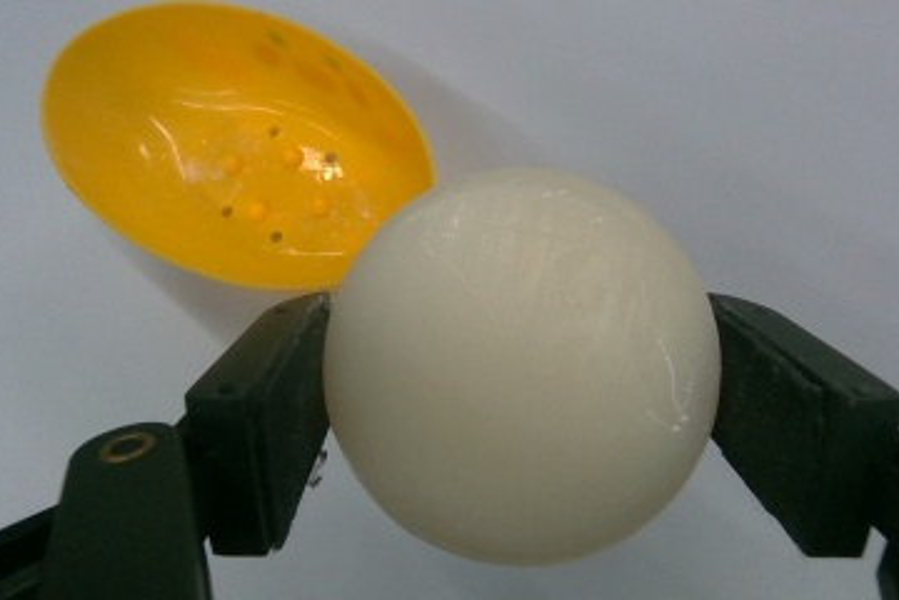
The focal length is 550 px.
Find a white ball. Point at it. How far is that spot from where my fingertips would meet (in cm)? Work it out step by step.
Where the fingertips would meet: at (514, 331), depth ≈ 11.2 cm
White ball: at (520, 346), depth ≈ 8.0 cm
Forward = object depth - fingertip depth = 8.0 - 11.2 = -3.2 cm
Right of the fingertips ≈ -0.2 cm
Down from the fingertips ≈ 0.0 cm
Total distance = √(forward² + right² + down²) = √((-3.2)² + (-0.2)² + 0.0²) = 3.2 cm
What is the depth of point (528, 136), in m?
0.198
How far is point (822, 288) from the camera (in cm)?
17.2
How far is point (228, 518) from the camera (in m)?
0.068
